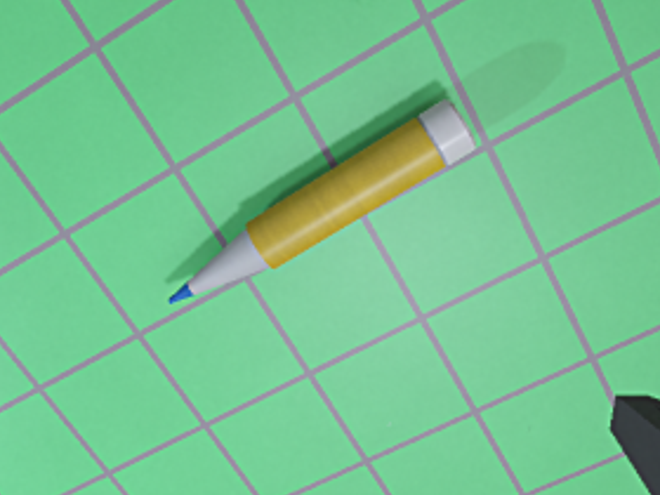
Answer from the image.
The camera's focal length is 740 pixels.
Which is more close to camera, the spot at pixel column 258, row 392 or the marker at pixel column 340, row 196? marker at pixel column 340, row 196
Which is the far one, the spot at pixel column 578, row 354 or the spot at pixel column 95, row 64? spot at pixel column 578, row 354
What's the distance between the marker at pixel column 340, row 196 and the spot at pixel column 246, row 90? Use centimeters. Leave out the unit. 4.2
